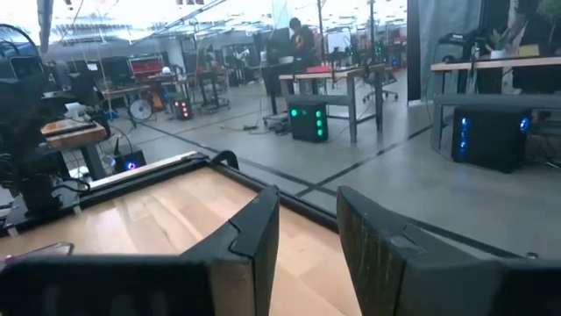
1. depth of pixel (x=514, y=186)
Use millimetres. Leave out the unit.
2075
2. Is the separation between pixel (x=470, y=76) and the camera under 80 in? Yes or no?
no
